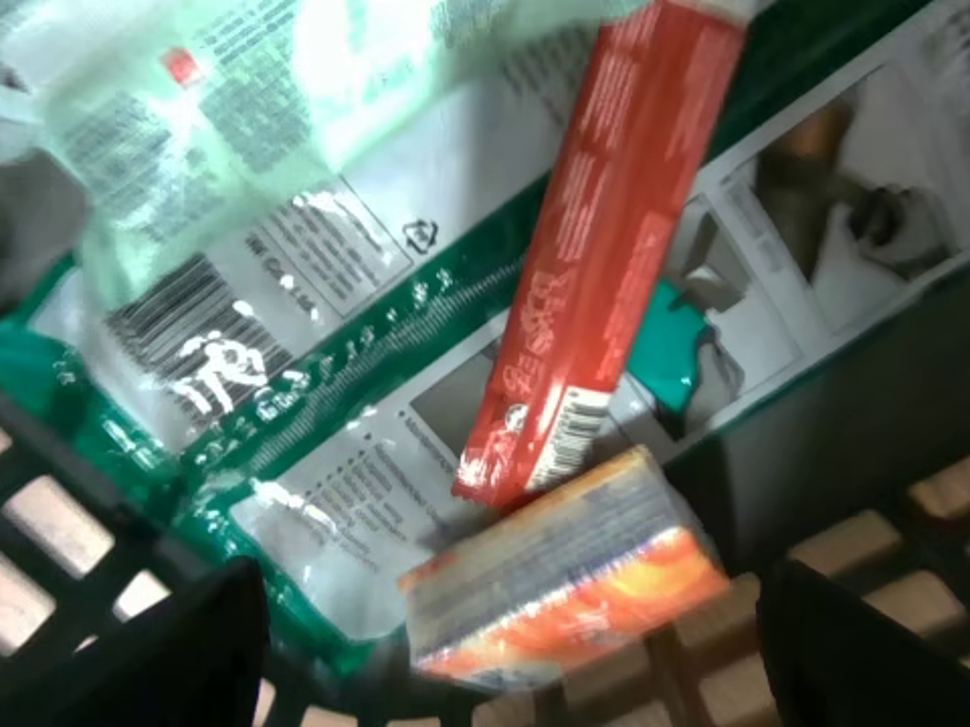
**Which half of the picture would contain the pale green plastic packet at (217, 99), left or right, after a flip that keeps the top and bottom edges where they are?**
right

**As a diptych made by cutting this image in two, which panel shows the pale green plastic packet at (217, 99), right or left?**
left

